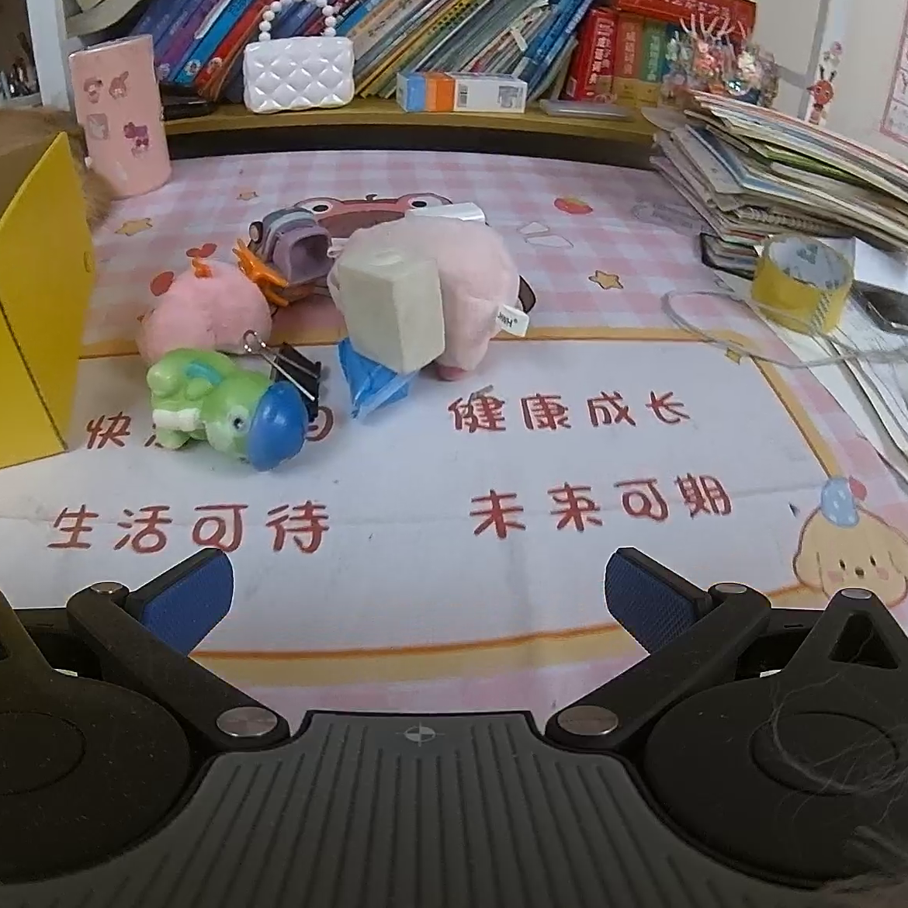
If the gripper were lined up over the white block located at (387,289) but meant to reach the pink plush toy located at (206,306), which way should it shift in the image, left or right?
Left.
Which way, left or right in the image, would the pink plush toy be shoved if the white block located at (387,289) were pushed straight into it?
Left.
